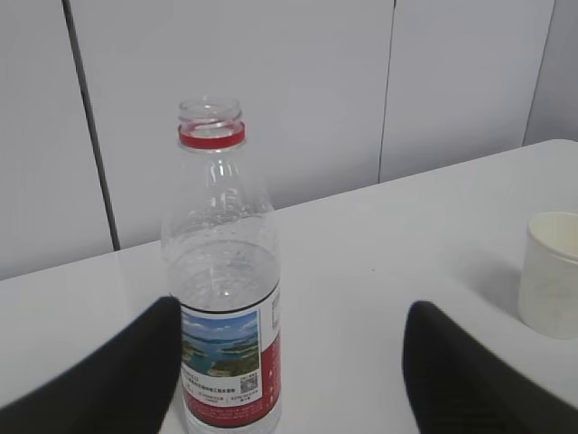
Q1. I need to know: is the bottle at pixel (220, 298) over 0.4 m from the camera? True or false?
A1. False.

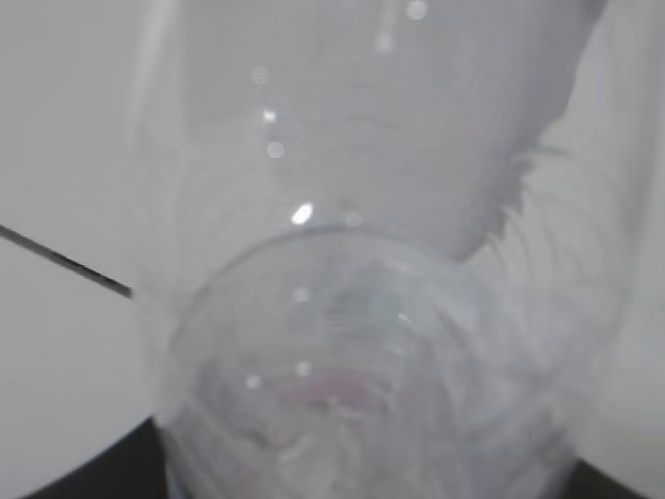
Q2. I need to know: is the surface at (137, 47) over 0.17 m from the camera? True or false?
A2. True.

